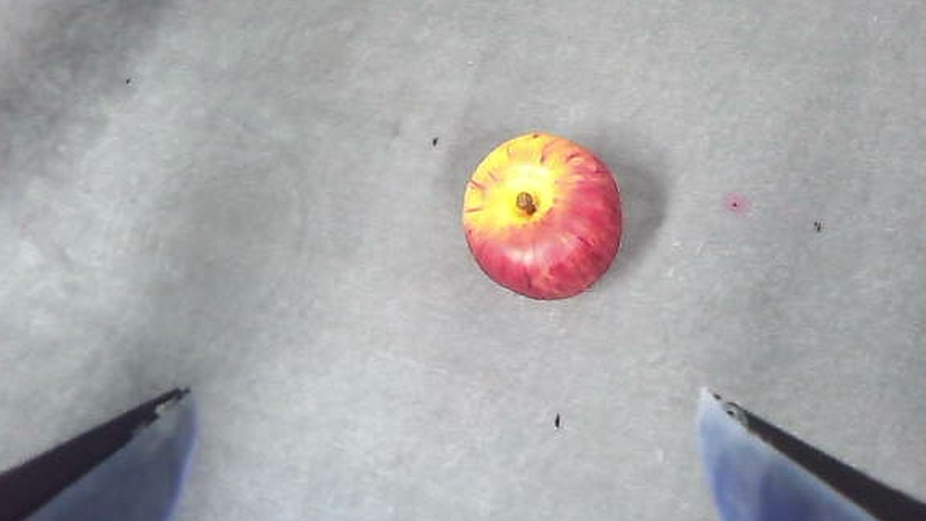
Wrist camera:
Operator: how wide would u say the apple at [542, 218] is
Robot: 2.7 inches
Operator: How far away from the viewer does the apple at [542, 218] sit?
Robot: 12.1 inches
